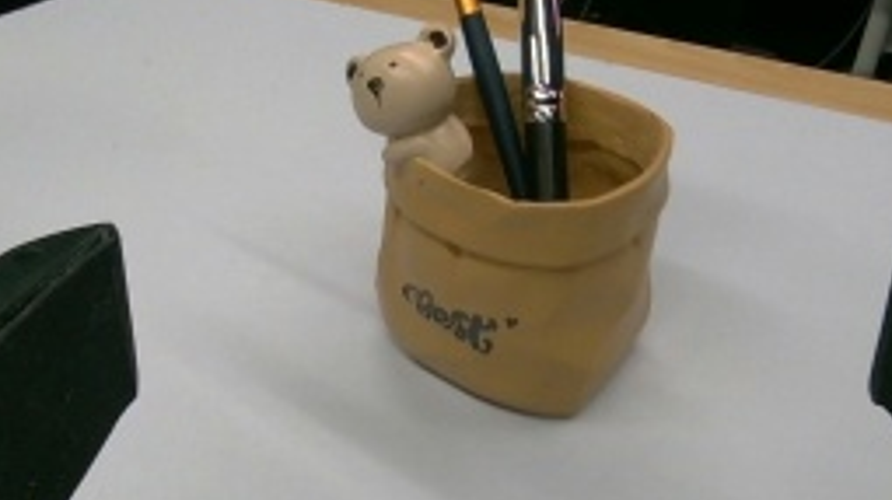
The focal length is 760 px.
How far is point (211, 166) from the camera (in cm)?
35.5
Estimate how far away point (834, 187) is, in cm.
31.9
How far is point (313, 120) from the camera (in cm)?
38.8
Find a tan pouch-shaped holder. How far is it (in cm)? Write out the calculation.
Location: (512, 281)
Endpoints: (387, 221), (649, 262)
Size in the image = sqrt((649 - 387)^2 + (262 - 221)^2) = 265 px
True size ≈ 7.3 cm
Depth = focal length * true size / size in the image = 760 * 7.3 / 265 = 20.9 cm
